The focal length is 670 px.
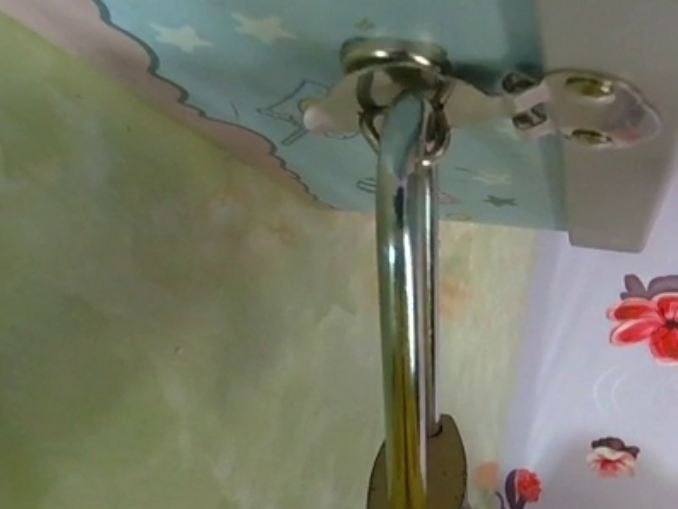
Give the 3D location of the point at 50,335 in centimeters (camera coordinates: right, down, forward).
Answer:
(-3.7, 1.1, 9.1)

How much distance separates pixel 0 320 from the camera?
3.29 inches

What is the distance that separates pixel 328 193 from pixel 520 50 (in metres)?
0.08

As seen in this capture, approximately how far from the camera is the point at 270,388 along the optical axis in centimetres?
15.0

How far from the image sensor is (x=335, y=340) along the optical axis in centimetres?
18.2

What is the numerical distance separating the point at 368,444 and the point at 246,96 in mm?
149

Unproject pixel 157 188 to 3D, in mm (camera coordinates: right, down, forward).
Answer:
(-28, -10, 108)

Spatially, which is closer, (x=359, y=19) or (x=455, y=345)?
(x=359, y=19)

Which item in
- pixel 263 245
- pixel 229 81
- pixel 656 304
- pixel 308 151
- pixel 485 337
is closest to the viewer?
pixel 229 81

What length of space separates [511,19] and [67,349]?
70 millimetres

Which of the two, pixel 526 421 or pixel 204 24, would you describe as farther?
pixel 526 421

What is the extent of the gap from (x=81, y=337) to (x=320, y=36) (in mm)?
53

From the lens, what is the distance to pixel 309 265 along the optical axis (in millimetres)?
162

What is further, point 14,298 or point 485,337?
point 485,337

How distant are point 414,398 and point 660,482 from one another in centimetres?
60.0

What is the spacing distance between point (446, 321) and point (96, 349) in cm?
22.2

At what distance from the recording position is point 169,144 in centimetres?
11.0

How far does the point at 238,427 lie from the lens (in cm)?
13.8

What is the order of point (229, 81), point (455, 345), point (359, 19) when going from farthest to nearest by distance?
1. point (455, 345)
2. point (229, 81)
3. point (359, 19)

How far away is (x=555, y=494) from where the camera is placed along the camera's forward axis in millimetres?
592

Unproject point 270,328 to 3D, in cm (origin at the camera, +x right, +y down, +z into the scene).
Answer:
(-1.4, 1.6, 14.7)

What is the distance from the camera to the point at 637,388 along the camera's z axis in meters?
0.60

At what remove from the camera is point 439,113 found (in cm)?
7.5
